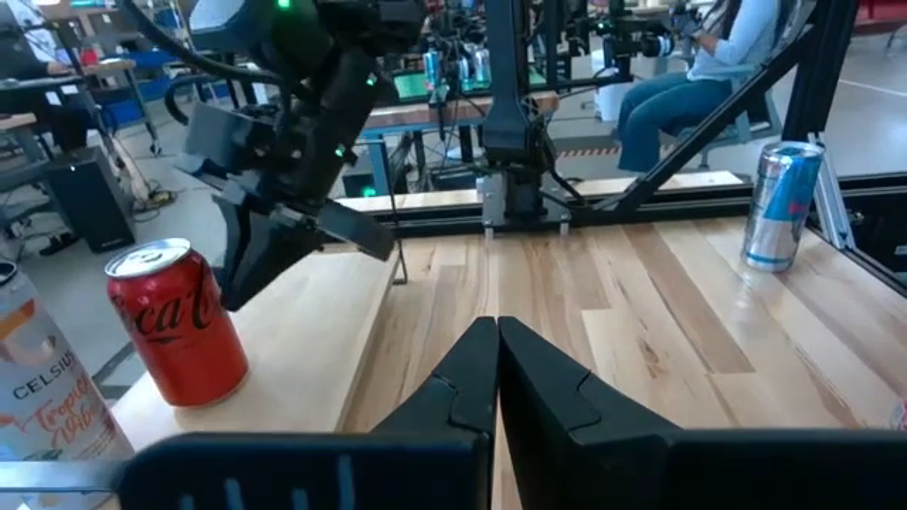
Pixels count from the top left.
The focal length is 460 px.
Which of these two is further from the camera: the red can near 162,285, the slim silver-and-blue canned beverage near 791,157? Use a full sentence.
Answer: Of the red can near 162,285 and the slim silver-and-blue canned beverage near 791,157, the one sitting further away is the slim silver-and-blue canned beverage.
